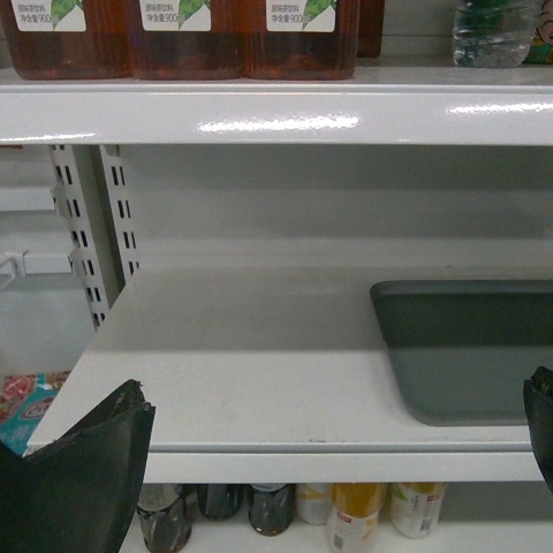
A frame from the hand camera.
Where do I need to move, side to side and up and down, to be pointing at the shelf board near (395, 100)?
right: 4.5 cm, up: 2.9 cm
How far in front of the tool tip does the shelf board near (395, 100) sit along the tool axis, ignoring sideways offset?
18.9 cm
